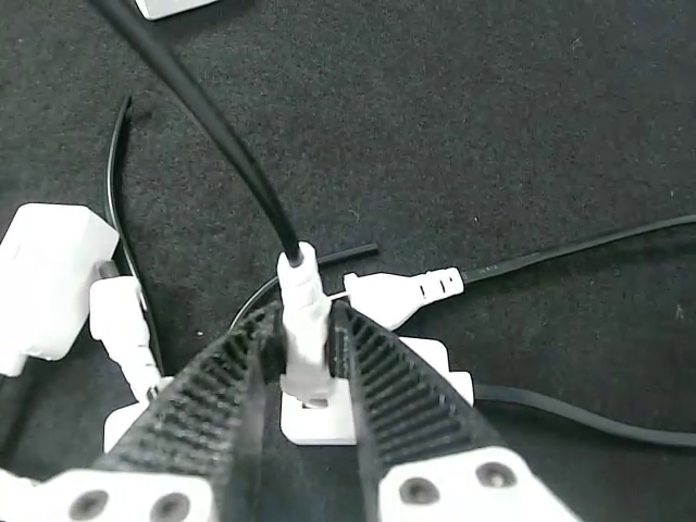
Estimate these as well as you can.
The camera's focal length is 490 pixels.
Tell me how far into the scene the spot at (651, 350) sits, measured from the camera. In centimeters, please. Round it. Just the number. 16
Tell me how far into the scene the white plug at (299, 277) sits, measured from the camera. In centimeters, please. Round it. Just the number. 12
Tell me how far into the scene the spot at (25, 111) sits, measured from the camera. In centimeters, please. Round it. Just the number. 21
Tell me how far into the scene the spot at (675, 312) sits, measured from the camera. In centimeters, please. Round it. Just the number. 17
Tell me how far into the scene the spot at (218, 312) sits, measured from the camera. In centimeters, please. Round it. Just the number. 17
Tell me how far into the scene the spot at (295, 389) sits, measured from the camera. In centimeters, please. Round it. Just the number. 13
